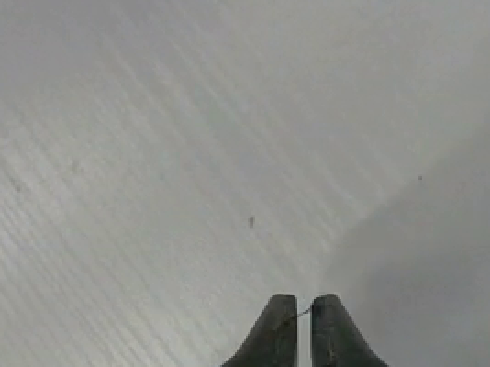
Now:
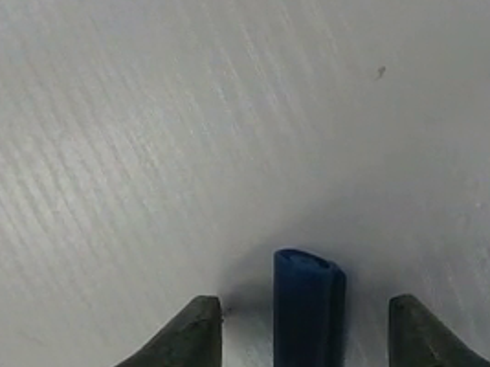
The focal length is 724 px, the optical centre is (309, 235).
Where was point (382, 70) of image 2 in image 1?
[249, 220]
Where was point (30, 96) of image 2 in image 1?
out of view
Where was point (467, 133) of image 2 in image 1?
[327, 252]
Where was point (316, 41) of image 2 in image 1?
[193, 209]
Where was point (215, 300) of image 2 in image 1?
on the gripper
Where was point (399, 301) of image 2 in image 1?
on the gripper
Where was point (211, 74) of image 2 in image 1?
[122, 252]
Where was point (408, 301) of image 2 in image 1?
on the gripper
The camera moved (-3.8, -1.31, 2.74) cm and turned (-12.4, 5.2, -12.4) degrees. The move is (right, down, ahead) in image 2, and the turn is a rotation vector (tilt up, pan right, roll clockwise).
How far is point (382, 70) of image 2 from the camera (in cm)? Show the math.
Match in image 1: (249, 220)
Lens distortion: small
Without the rotation = (249, 220) rotated by (12.4, -5.2, 12.4) degrees = (202, 39)
Parallax in x = 202 - 382 = -180 px
Pixels from centre = 202 - 309 = -107 px
Depth = (focal length · move right - pixels from centre · move ahead) / parallax = (724 · (-3.8) - (-107) · 2.74) / (-180) = (-2751.2 - (-293.18)) / (-180) = -2458.02 / (-180) = 13.7 cm
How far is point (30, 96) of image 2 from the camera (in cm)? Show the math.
Match in image 1: out of view, so can't triangulate
Depth ≈ 14.4 cm
